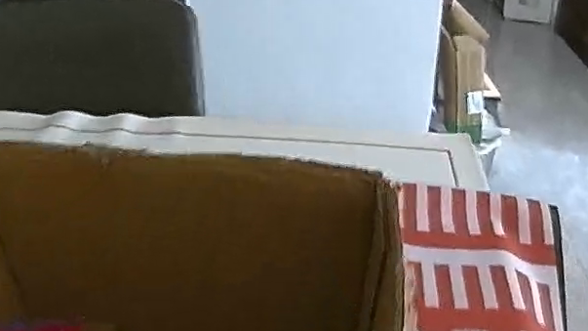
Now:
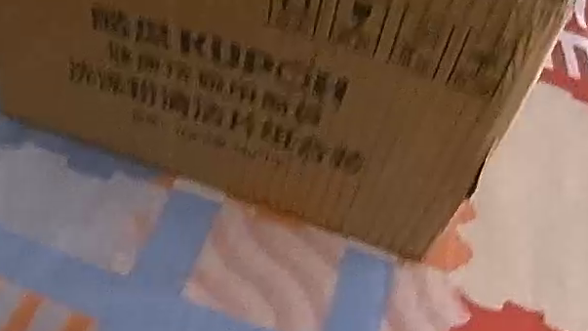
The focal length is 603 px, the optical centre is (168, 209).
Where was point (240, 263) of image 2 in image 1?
out of view
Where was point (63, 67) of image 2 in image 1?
out of view
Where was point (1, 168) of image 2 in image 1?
out of view
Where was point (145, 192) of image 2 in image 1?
out of view
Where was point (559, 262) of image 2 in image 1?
out of view
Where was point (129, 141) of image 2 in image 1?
out of view
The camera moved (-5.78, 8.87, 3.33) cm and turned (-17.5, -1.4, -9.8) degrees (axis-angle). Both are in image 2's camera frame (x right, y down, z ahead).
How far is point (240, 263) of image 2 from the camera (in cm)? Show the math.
Match in image 1: out of view, so can't triangulate
Estimated depth ≈ 26.6 cm
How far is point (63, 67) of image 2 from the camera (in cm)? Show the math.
Match in image 1: out of view, so can't triangulate
Estimated depth ≈ 26.3 cm
